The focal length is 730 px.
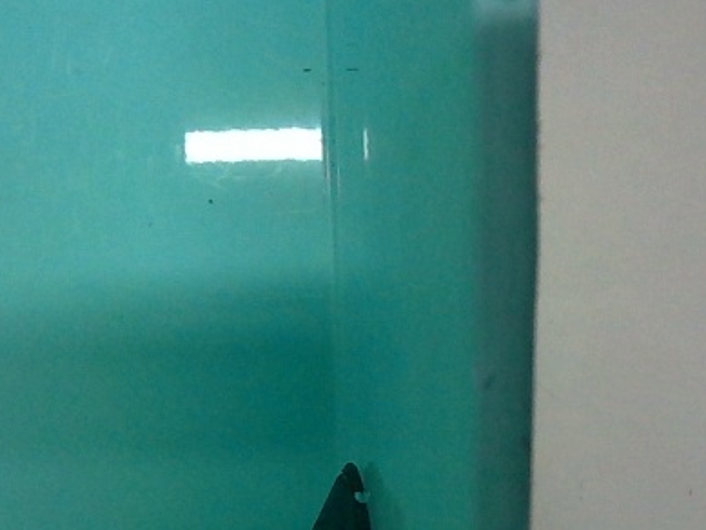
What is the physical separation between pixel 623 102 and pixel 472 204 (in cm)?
11.3

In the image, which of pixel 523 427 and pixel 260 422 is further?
pixel 260 422

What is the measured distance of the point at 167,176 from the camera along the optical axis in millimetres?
140

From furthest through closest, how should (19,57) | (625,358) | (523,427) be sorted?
(625,358)
(19,57)
(523,427)

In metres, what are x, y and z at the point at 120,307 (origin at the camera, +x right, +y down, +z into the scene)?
(-0.046, 0.008, 0.141)

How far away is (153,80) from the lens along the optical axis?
0.138 metres

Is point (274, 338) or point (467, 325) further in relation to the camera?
point (274, 338)

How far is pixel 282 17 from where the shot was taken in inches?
5.42

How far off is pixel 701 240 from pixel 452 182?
0.117 meters

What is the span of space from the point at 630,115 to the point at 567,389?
0.199 ft

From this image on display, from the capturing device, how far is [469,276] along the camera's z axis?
0.215ft

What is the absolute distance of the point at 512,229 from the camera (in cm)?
7.0

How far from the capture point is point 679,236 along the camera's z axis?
16.5 centimetres

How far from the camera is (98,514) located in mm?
142

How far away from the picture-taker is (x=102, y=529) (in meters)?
0.142

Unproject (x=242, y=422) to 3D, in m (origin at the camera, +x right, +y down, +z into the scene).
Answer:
(-0.022, 0.032, 0.144)

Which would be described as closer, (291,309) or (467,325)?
(467,325)

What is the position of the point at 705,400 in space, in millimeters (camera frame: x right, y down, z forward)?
(78, 30, 165)

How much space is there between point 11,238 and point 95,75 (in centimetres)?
3.6

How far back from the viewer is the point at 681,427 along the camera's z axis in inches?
6.46

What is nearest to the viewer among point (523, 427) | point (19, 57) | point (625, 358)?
point (523, 427)

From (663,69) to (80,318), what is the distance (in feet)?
0.435

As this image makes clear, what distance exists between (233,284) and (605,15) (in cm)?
9.7
